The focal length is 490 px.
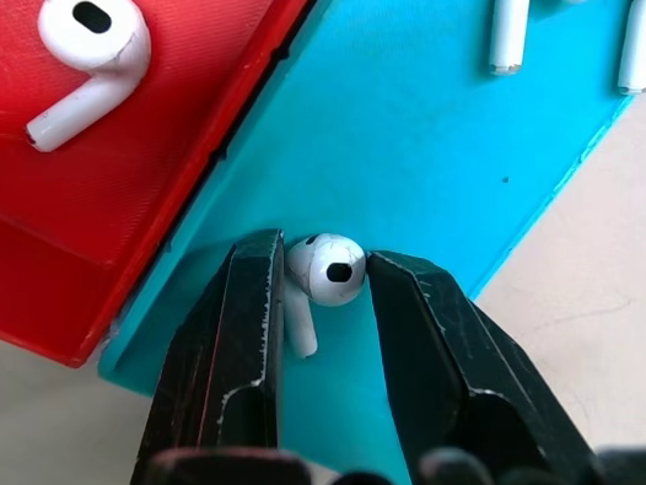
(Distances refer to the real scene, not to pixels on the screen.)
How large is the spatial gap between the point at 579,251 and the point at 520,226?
0.022 metres

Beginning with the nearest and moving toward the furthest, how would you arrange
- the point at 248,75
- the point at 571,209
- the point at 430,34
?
the point at 248,75, the point at 430,34, the point at 571,209

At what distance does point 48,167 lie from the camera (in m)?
0.088

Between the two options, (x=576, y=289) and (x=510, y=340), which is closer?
(x=510, y=340)

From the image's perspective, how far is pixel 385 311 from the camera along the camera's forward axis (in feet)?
0.293

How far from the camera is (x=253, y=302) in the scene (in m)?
0.069

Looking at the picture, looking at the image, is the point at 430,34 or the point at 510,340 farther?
the point at 430,34

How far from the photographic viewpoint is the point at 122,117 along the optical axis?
88mm

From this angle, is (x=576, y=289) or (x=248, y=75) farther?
(x=576, y=289)

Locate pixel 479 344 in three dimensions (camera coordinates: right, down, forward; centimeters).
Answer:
(2.1, 1.4, 6.8)

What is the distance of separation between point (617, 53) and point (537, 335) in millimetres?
70

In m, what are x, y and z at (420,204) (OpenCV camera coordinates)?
(0.021, -0.008, 0.106)

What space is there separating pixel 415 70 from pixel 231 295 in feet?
0.191

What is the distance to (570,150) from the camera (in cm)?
11.0

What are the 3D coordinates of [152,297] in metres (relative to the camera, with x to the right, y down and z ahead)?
(-0.026, 0.008, 0.072)

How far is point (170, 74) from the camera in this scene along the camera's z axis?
87 mm

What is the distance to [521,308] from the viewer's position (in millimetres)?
126

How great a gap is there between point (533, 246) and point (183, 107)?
0.087 meters

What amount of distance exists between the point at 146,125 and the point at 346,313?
58mm

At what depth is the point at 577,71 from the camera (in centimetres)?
10.3

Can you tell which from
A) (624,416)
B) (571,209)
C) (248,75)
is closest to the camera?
(248,75)

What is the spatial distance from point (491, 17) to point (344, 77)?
3.1cm

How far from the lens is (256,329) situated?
0.064 m
